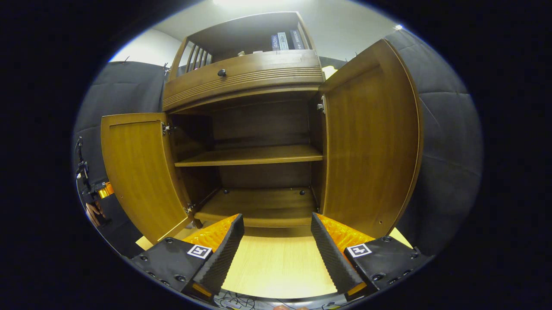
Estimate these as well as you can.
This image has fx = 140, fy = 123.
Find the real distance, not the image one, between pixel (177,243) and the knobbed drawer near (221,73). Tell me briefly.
It's about 454 millimeters.
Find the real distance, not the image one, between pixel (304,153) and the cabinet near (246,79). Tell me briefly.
It's about 323 millimeters.
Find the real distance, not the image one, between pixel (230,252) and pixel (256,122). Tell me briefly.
It's about 694 millimeters.
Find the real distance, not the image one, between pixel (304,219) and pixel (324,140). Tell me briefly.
It's about 366 millimeters.
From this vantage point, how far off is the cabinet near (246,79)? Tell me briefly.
Close to 333 millimeters.
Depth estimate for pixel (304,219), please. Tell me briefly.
503 millimeters or so.
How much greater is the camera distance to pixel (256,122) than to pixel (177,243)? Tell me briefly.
About 645 millimeters further away.
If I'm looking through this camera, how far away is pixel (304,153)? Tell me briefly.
Maybe 444 millimeters.
